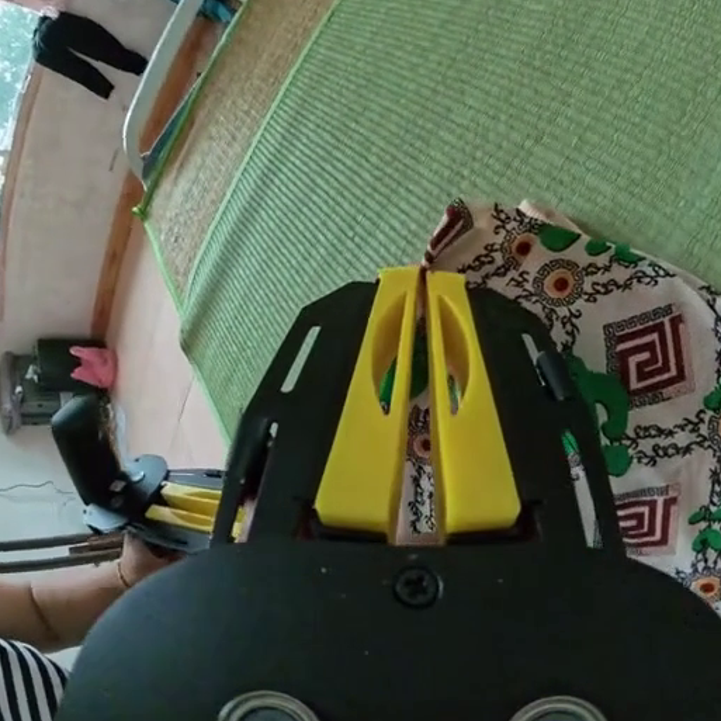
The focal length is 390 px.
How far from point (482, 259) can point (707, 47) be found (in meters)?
0.190

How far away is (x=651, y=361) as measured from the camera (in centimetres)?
15.7

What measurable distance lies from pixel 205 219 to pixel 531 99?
419 mm

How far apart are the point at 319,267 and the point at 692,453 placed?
29.2 cm

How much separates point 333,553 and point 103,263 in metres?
3.576

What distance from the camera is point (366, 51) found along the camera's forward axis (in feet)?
0.936

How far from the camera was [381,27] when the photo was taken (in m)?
0.273

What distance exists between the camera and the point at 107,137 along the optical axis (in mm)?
2106

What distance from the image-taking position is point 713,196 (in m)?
0.132

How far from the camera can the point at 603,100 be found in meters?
0.163

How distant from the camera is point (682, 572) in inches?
5.80

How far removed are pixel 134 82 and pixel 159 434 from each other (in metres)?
2.241

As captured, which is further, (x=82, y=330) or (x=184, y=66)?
(x=82, y=330)

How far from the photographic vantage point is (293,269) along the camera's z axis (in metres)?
0.349

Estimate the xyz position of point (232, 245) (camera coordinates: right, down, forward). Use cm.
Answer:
(-14.6, -12.4, 42.1)

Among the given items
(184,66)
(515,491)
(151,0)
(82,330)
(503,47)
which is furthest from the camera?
(82,330)

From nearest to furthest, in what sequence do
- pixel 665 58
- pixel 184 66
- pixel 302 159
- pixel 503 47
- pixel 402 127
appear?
pixel 665 58 < pixel 503 47 < pixel 402 127 < pixel 302 159 < pixel 184 66

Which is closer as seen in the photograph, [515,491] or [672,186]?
[515,491]

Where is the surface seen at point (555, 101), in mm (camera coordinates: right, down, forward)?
(116, -153, 183)

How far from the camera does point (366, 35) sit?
285 millimetres

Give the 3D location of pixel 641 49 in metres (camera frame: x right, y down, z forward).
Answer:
(0.160, -0.174, 0.140)

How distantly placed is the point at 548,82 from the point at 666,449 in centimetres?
22.4
